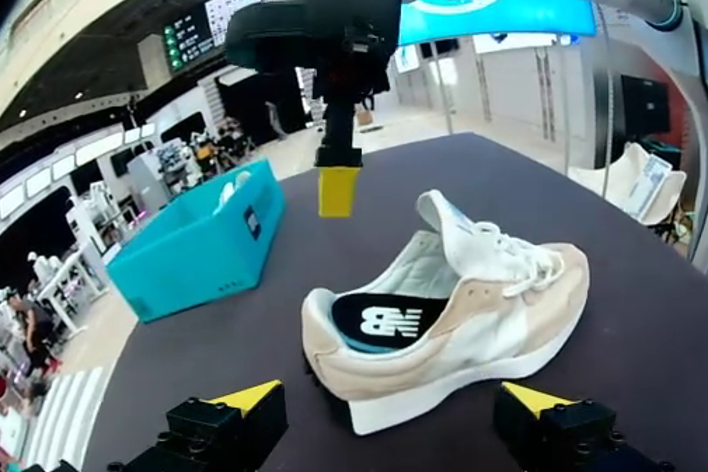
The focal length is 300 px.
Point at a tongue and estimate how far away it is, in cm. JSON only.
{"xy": [471, 257], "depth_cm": 18.4}
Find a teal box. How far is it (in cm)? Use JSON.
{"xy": [201, 252], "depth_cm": 38.9}
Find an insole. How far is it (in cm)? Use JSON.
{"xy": [375, 322], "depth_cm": 20.9}
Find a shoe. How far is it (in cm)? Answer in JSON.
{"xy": [474, 303], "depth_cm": 18.5}
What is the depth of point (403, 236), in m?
0.473
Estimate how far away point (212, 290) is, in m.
0.432
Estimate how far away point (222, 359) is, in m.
0.330
